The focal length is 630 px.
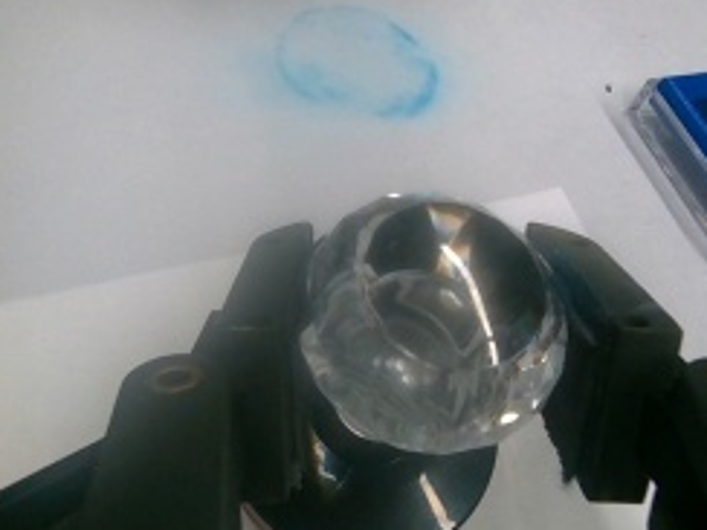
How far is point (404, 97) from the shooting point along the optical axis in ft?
0.602

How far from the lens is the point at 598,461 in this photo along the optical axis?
0.263 feet

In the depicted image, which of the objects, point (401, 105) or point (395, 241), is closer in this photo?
point (395, 241)

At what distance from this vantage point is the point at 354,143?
0.561 ft

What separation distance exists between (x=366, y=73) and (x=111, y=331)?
10.3 cm

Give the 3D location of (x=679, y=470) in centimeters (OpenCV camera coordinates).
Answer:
(3.7, 2.3, 7.0)

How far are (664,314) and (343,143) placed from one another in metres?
0.109

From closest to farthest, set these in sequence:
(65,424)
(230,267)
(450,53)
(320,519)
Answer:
(320,519), (65,424), (230,267), (450,53)

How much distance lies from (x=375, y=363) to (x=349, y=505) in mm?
31

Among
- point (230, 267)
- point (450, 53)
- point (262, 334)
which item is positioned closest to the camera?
point (262, 334)

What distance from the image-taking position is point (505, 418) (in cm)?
7.9

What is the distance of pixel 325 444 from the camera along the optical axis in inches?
3.86

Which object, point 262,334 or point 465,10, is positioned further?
point 465,10

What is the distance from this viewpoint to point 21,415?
4.84 inches

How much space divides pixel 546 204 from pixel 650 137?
4.7cm

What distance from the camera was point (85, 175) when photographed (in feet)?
0.496

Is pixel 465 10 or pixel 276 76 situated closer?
pixel 276 76

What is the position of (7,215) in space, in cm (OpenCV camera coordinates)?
(-7.8, -1.1, 14.3)

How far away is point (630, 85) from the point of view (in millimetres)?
205

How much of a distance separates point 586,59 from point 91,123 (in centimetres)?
15.5

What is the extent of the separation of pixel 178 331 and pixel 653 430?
0.096 meters

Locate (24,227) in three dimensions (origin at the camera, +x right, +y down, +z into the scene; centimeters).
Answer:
(-7.4, -0.8, 14.2)

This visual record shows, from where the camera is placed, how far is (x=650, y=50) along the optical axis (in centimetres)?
21.6
